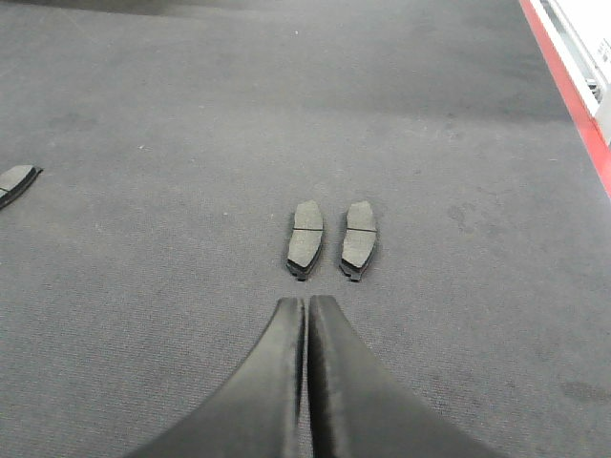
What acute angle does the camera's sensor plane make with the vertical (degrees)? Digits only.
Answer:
47
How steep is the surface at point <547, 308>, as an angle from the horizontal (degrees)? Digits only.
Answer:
0
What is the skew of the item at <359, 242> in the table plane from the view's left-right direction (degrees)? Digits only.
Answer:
81
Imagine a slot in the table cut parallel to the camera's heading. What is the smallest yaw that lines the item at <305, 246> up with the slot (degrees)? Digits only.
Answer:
5
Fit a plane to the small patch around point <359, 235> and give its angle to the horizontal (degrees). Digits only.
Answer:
1
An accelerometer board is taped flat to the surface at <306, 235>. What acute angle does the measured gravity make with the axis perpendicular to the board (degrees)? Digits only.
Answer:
3
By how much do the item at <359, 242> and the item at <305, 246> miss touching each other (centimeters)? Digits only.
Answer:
2.3
